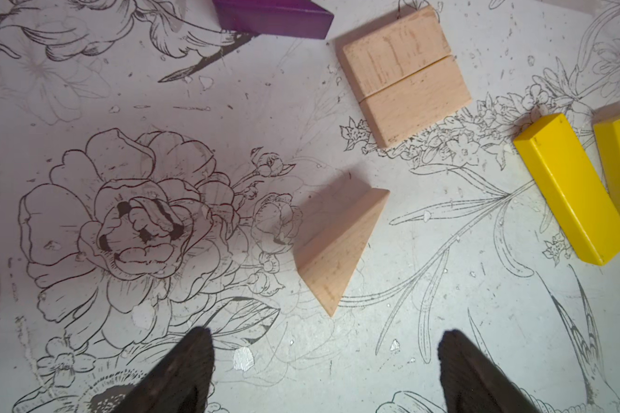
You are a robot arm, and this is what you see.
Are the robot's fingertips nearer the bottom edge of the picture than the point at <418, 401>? no
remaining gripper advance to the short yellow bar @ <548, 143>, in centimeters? 11.7
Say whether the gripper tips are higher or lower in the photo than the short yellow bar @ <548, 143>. lower
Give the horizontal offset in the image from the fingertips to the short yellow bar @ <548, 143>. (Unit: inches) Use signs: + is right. +5.3
